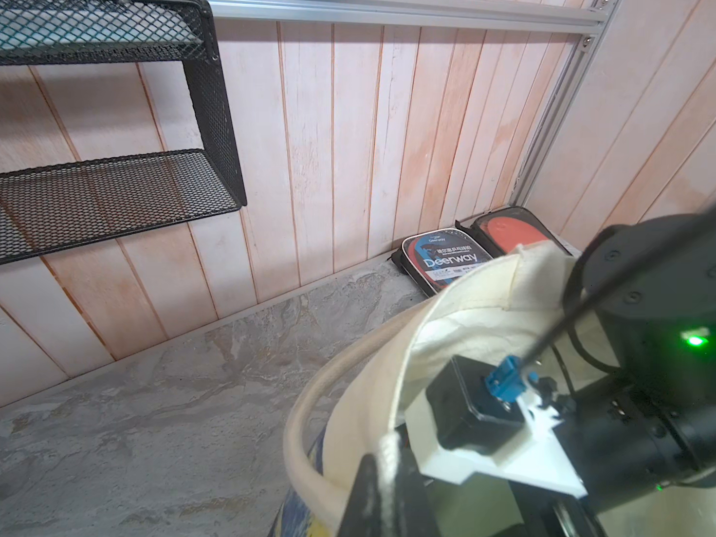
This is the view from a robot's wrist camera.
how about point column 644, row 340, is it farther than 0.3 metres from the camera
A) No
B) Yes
A
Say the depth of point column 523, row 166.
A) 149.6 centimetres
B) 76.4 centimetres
B
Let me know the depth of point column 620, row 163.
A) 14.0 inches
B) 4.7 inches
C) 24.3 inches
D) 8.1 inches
C
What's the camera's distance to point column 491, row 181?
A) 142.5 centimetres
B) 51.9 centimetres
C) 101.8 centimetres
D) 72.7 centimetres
D
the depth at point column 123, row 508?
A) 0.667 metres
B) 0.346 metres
B
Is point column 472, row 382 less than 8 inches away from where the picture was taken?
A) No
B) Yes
B
